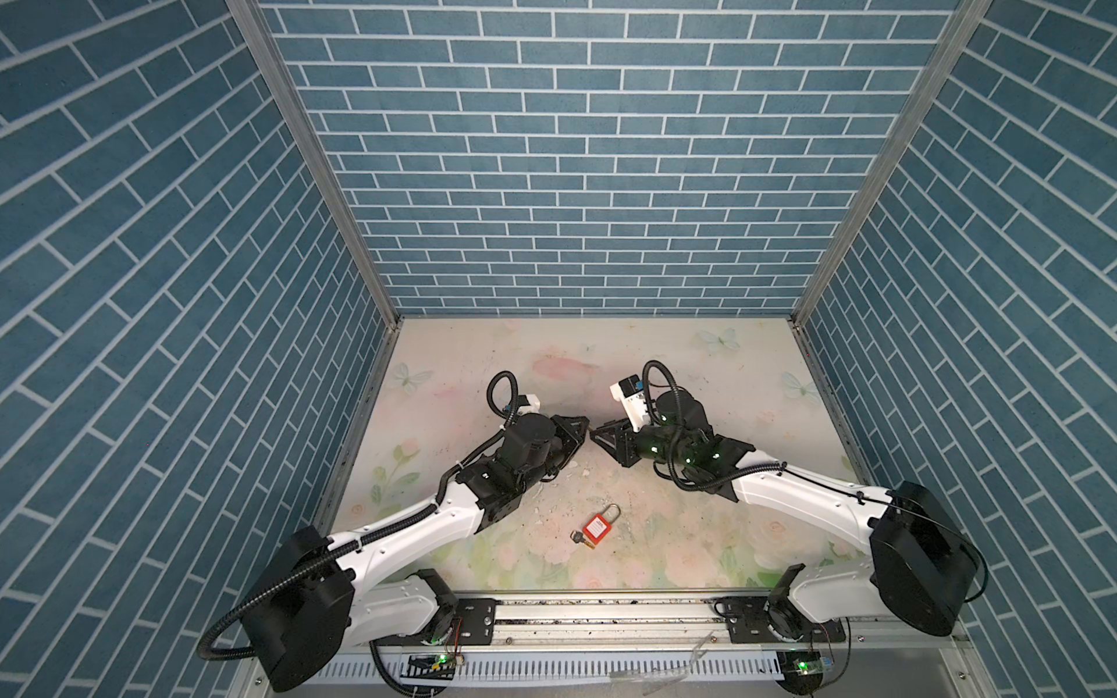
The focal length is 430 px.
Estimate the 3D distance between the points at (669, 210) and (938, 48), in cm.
53.3
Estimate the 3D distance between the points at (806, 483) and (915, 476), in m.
0.512
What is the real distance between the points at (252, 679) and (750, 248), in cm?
132.1
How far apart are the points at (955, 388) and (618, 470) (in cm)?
63.8
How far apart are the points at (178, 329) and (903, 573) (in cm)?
92.9
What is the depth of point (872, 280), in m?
0.973
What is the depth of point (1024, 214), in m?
0.641
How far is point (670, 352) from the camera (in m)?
1.164
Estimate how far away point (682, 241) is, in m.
1.072
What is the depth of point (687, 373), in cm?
111.6
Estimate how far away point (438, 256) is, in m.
1.110
